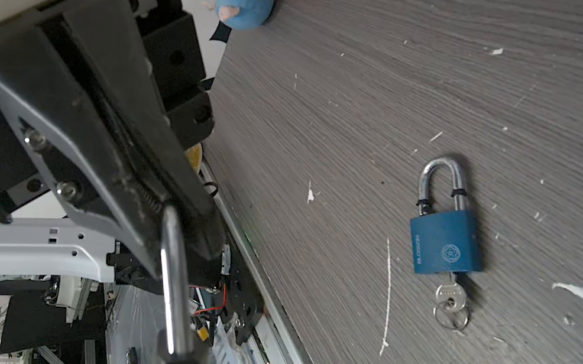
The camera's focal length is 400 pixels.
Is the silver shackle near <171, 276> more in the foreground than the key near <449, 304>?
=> yes
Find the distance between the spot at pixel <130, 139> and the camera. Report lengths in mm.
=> 94 mm
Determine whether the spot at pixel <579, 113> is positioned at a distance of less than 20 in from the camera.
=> yes
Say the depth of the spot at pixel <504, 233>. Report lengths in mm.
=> 267 mm
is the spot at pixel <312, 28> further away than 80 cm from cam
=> no
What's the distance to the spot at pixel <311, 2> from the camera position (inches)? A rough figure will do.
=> 18 in
